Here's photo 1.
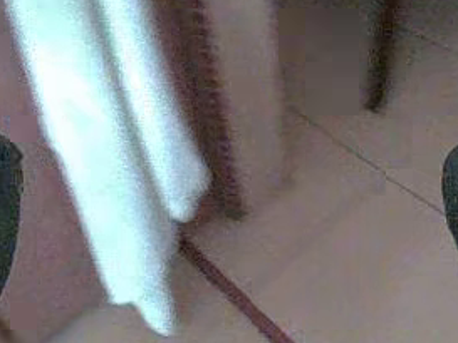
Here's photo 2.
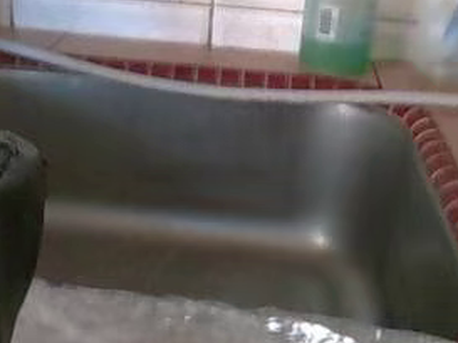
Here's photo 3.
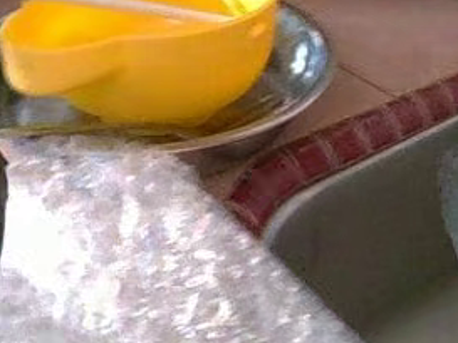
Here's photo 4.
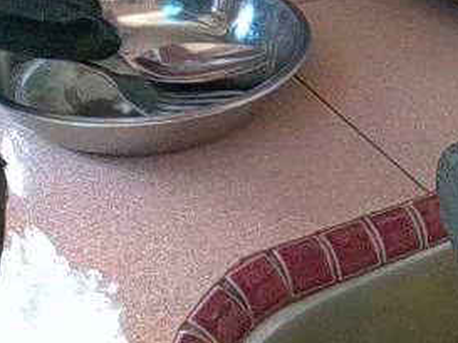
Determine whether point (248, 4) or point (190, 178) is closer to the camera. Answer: Point (190, 178).
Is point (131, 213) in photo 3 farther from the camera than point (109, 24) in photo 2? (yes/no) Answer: No.
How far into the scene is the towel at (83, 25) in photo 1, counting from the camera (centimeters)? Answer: Around 54.5 cm.
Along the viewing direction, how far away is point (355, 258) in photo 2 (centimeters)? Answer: Around 55.2 cm.
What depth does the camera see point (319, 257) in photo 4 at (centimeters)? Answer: Around 24.4 cm.
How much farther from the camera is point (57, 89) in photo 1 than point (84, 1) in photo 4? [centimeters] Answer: 29.1 cm.
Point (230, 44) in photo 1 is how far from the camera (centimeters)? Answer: Around 80.7 cm.
